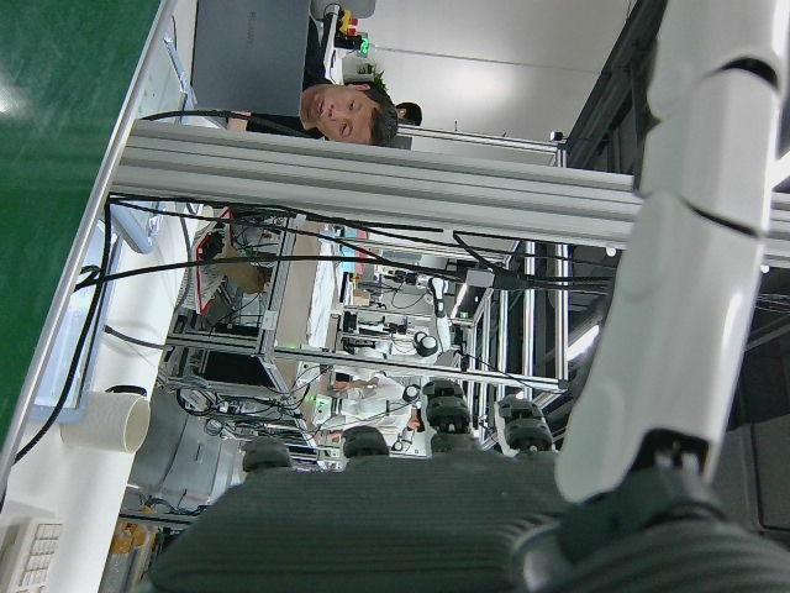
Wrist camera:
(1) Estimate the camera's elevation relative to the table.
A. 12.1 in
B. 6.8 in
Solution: B
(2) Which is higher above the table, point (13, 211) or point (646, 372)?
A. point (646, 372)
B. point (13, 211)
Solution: A
